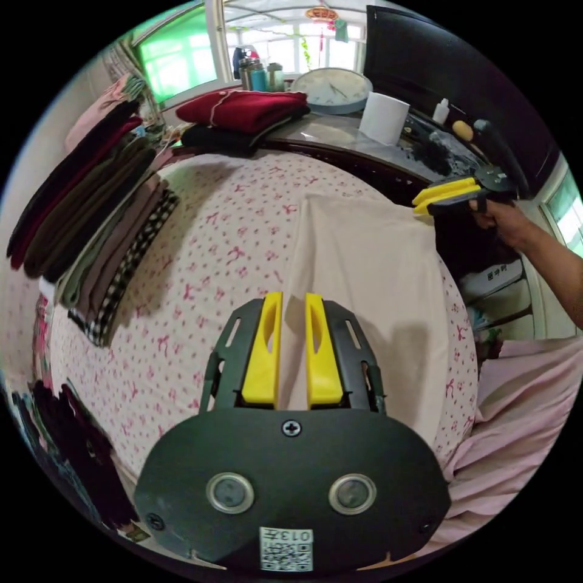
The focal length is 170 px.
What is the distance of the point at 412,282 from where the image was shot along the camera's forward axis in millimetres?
238

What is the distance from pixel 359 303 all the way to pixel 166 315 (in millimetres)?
303

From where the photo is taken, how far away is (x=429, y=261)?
248 mm

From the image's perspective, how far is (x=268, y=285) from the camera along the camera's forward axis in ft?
0.798

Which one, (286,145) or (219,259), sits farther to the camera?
(286,145)

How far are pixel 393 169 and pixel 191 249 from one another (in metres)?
0.498

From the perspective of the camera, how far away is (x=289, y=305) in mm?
231

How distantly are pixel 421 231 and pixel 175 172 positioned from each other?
696mm

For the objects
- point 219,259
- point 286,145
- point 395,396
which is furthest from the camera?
point 286,145

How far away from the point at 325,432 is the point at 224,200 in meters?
0.394

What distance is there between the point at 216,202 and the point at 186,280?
0.183 meters

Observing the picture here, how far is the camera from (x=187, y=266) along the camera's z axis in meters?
0.261

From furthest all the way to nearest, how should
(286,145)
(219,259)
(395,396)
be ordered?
(286,145) > (219,259) > (395,396)

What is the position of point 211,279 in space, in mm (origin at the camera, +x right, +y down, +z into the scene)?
(-130, -28, 251)

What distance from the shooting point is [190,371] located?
0.675 ft

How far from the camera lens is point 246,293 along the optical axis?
0.241 metres

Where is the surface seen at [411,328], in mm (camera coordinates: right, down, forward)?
(174, 47, 215)

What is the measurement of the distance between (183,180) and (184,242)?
0.264 meters

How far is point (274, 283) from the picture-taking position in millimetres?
244

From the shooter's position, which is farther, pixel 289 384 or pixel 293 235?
pixel 293 235

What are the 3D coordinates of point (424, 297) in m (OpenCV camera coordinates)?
(0.212, 0.000, 0.229)

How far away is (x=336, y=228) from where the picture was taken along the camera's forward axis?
273mm
